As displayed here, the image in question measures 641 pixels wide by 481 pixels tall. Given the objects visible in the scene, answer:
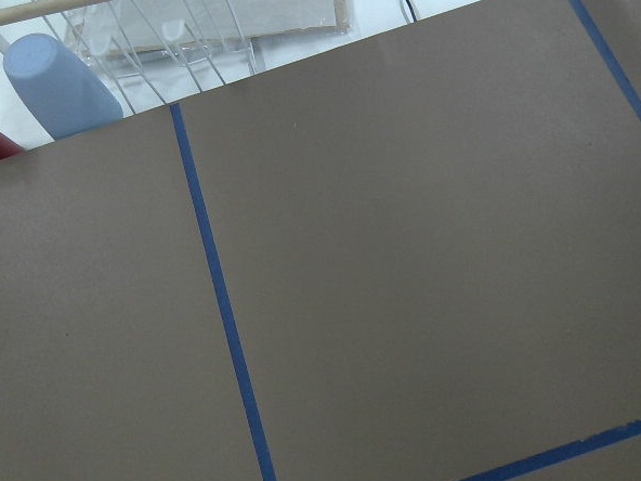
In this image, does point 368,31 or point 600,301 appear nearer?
point 600,301

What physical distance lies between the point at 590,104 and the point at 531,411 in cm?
27.7

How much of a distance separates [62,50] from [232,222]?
8.76 inches

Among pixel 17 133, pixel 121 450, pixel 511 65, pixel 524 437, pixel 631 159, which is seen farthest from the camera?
pixel 17 133

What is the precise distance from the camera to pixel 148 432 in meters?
0.408

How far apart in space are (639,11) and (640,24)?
15 millimetres

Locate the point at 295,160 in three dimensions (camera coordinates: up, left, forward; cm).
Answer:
(7.4, 2.4, 46.7)

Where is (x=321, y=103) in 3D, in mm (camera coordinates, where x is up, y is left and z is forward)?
(131, -1, 482)

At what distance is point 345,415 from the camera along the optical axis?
39.7 cm

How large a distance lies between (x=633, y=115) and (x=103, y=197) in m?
0.490

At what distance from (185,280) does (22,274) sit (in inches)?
6.06

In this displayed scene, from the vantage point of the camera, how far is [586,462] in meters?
0.371

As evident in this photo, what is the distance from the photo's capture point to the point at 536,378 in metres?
0.391

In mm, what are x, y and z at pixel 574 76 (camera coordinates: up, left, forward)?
(152, -235, 465)

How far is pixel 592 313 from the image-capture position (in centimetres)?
40.2

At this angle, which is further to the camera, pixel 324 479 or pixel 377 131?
pixel 377 131

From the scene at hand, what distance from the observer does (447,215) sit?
43.8 centimetres

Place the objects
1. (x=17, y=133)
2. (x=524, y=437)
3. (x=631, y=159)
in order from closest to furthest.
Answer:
(x=524, y=437) → (x=631, y=159) → (x=17, y=133)

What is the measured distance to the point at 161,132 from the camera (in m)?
0.490

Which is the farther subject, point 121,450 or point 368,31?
point 368,31

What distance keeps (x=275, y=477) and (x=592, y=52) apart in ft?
1.540

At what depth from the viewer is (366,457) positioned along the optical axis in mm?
387

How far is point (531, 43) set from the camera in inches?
18.87
